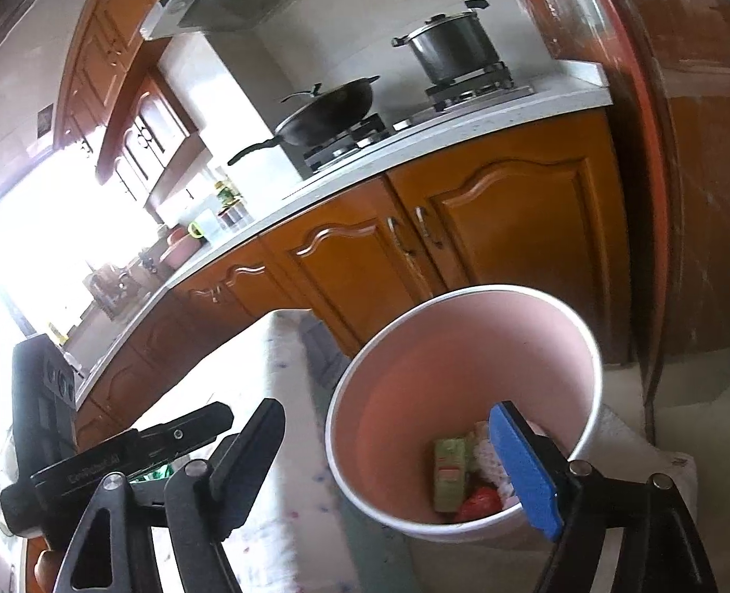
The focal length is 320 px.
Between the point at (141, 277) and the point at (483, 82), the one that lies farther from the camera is the point at (141, 277).
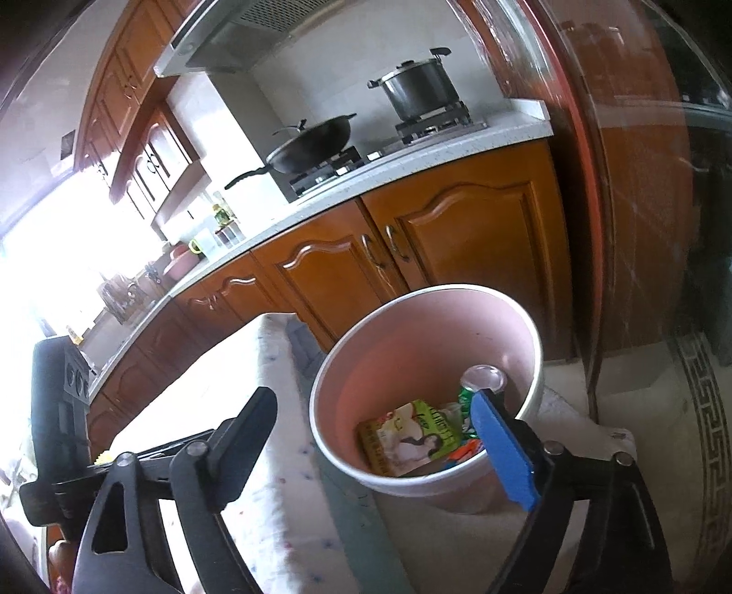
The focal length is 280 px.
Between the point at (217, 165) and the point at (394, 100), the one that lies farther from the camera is the point at (217, 165).
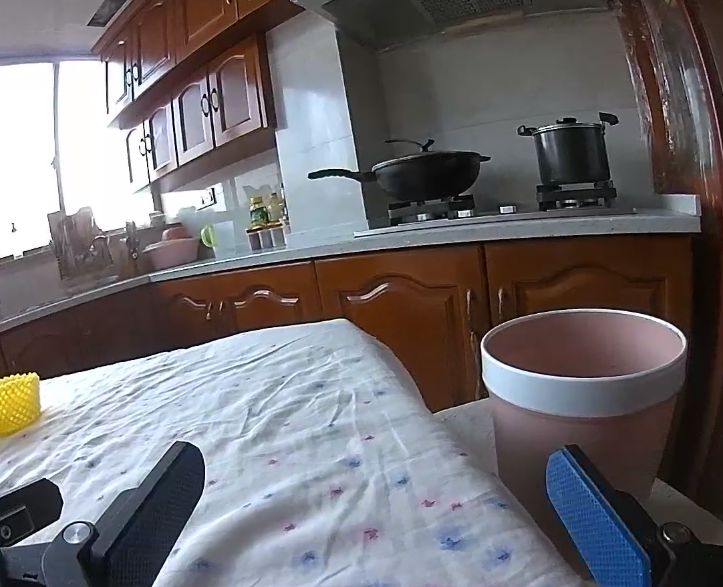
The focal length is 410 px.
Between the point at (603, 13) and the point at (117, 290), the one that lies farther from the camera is the point at (117, 290).
